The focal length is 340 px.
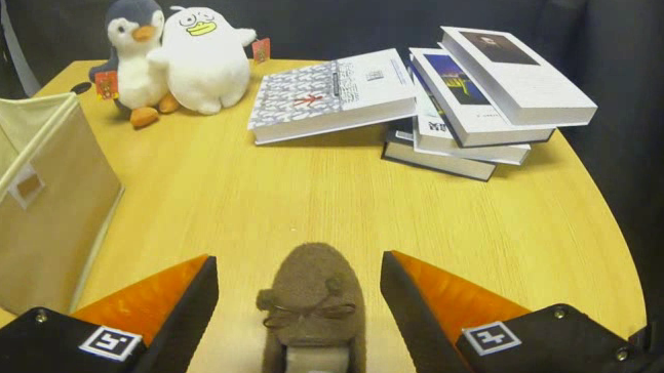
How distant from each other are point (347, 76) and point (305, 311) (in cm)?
39.5

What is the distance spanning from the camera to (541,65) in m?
0.438

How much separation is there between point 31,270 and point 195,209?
22.6cm

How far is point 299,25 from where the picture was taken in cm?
71.9

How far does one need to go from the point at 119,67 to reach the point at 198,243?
0.347 metres

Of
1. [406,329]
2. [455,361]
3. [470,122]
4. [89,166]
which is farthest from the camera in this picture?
[470,122]

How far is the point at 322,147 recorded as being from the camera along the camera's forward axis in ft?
1.562

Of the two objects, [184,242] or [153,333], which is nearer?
[153,333]

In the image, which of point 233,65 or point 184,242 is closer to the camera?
point 184,242

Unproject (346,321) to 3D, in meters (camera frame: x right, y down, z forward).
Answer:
(0.014, 0.124, 0.248)

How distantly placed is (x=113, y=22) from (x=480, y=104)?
55.9cm

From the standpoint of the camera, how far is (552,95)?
0.370m

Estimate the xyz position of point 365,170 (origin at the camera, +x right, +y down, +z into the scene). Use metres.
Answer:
(0.045, -0.023, 0.448)

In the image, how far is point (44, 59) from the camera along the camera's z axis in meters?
0.701

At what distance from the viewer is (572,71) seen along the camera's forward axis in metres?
0.663

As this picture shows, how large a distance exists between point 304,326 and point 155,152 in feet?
1.232

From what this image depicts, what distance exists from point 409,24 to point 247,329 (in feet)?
2.570

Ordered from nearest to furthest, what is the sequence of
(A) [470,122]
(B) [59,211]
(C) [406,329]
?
(C) [406,329] < (B) [59,211] < (A) [470,122]

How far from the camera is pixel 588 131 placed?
1.998ft

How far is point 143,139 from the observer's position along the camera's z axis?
0.477m

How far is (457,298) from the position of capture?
0.111m

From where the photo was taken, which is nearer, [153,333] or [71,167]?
[153,333]

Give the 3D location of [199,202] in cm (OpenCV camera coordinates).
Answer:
(-16.7, 2.8, 40.7)
